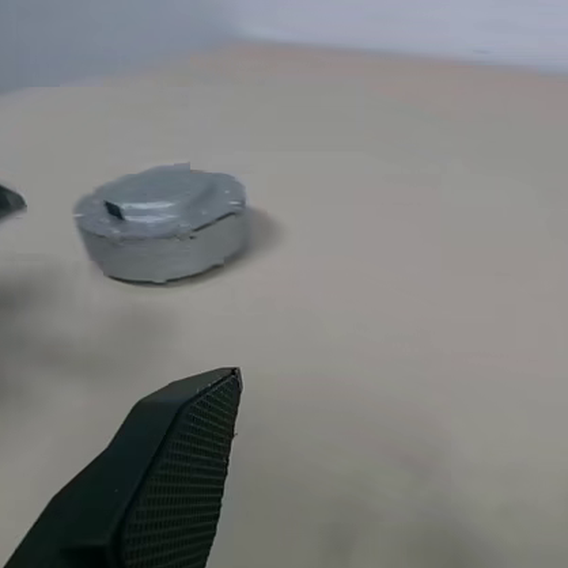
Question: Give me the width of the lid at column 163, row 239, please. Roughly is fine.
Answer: 8 centimetres

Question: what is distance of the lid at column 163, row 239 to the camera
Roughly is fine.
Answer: 26 centimetres

